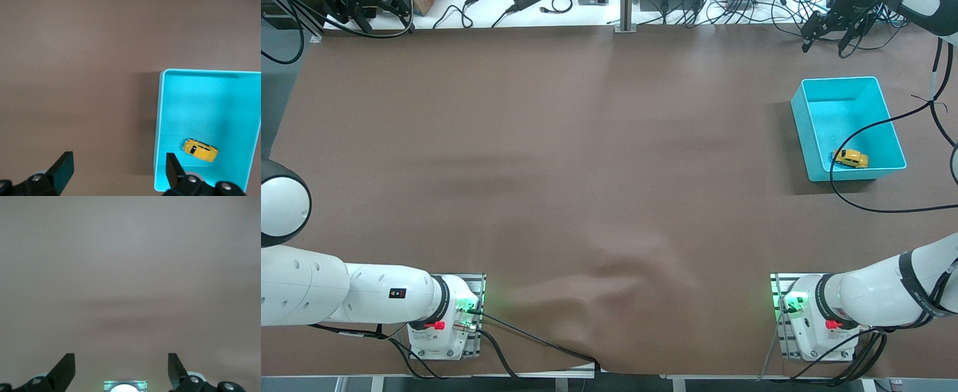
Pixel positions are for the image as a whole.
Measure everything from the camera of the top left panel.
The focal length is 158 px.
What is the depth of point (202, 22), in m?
0.418
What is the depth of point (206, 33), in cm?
42.3
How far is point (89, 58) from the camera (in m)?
0.442
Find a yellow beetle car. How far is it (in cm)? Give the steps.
Location: (200, 149)
Opposite edges: (184, 145), (216, 156)
Span in the image = √((216 − 184)² + (156 − 145)²) = 34 px
Physical span ≈ 9.8 cm
Distance = focal length × physical span / span in the image = 158 × 9.8 / 34 = 45.5 cm
